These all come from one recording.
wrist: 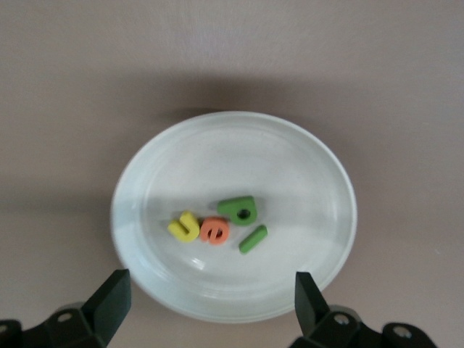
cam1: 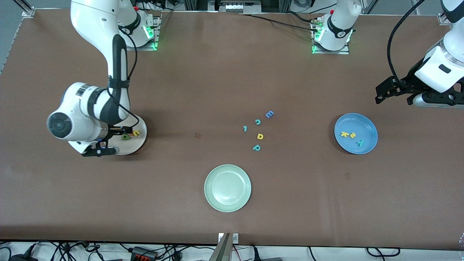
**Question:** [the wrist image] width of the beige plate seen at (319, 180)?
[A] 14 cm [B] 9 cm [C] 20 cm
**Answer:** C

